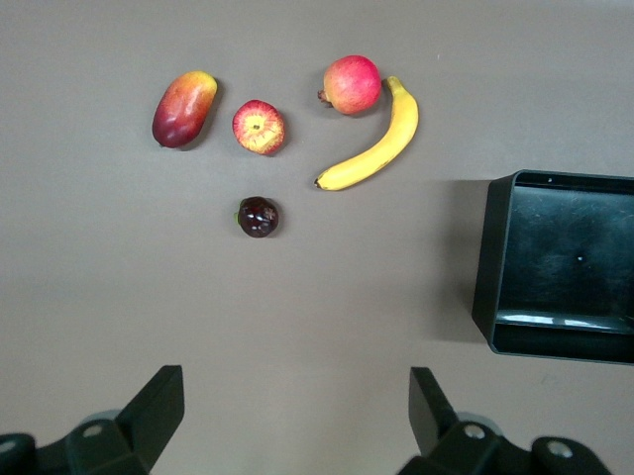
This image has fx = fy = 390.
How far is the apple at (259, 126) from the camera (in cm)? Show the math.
Real size ~ 7.3 cm
Edges: (234, 114), (283, 139)
Apparent size = sqrt((283 - 234)**2 + (139 - 114)**2) = 55 px
Distance = focal length * real size / apparent size = 390 * 7.3 / 55 = 51.8 cm
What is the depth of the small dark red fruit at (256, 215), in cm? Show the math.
Real size ~ 6.1 cm
Edges: (242, 201), (272, 231)
Apparent size = sqrt((272 - 242)**2 + (231 - 201)**2) = 42 px
Distance = focal length * real size / apparent size = 390 * 6.1 / 42 = 56.6 cm
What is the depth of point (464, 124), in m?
0.56
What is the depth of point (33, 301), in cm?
64.0
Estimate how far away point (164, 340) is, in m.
0.64
